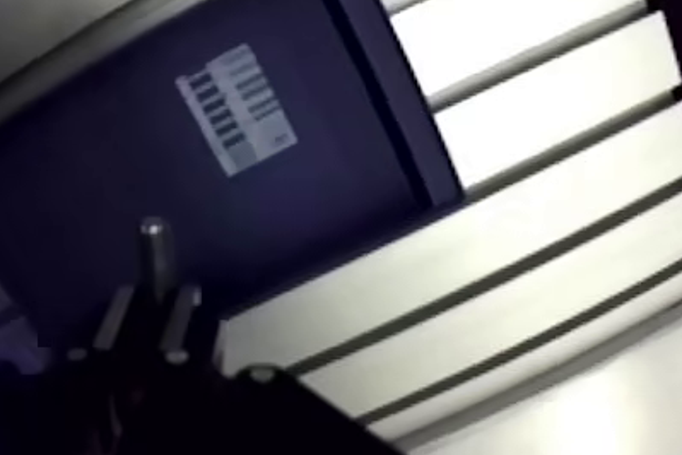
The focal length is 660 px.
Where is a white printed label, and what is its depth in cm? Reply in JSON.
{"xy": [229, 98], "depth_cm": 28.2}
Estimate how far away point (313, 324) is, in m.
0.337
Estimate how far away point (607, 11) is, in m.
0.271
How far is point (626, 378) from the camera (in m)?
0.348
